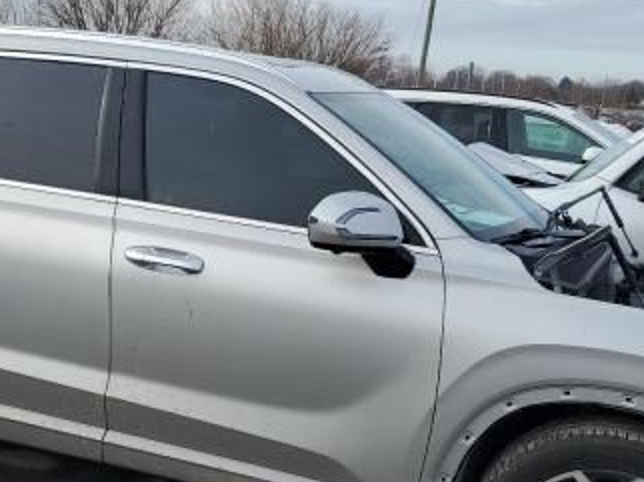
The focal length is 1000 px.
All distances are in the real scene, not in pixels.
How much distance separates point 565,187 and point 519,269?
11.8 ft

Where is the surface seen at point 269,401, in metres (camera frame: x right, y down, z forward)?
(-0.18, 0.55, 3.38)

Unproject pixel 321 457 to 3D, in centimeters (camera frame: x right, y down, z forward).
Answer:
(0, 73, 336)

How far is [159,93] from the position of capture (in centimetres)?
369

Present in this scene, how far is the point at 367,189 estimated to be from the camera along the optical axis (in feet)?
11.3

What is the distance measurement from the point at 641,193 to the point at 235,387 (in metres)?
3.82

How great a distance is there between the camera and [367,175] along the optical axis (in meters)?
3.45

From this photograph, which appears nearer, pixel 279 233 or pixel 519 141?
pixel 279 233

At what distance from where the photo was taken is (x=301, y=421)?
3363 millimetres

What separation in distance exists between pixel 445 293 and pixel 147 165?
1172 millimetres

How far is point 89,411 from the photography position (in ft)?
11.8

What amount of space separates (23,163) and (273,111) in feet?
3.21

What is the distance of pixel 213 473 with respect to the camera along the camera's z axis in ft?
11.5

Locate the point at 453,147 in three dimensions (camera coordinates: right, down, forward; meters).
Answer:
(0.55, -0.39, 4.34)

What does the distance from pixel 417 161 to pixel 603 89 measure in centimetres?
7859

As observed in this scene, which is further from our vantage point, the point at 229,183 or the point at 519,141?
the point at 519,141

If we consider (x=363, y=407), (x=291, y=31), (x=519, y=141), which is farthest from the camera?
(x=291, y=31)

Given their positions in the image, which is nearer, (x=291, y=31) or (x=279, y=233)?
(x=279, y=233)

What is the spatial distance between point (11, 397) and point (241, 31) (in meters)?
33.8

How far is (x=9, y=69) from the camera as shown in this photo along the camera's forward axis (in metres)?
3.87

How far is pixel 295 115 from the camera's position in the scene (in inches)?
140

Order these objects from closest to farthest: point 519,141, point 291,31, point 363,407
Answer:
point 363,407
point 519,141
point 291,31

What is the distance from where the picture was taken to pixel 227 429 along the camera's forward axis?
11.2ft
